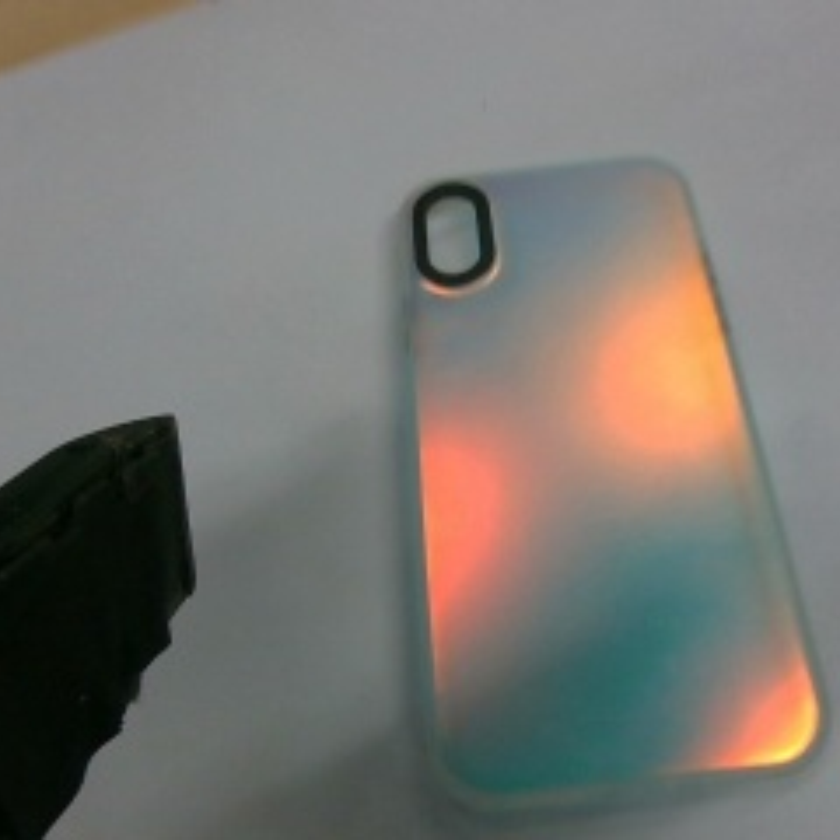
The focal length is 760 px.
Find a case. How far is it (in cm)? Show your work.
Location: (607, 477)
Endpoints: (400, 522), (756, 446)
Span in the image = √((756 - 400)² + (522 - 446)²) = 364 px
True span ≈ 8.1 cm
Depth = focal length × true span / span in the image = 760 × 8.1 / 364 = 16.9 cm
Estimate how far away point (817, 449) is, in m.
0.170
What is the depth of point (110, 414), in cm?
18.2
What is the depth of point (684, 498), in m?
0.167
